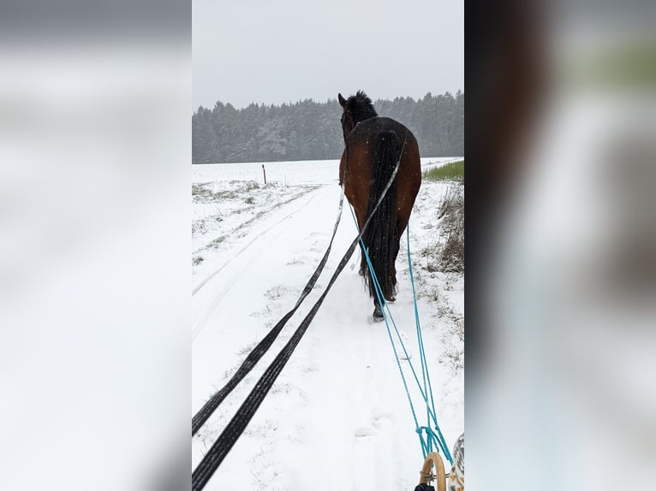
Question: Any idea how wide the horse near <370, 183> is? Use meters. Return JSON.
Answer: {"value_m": 0.58}

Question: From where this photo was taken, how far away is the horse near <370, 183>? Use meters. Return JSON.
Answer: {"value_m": 3.70}

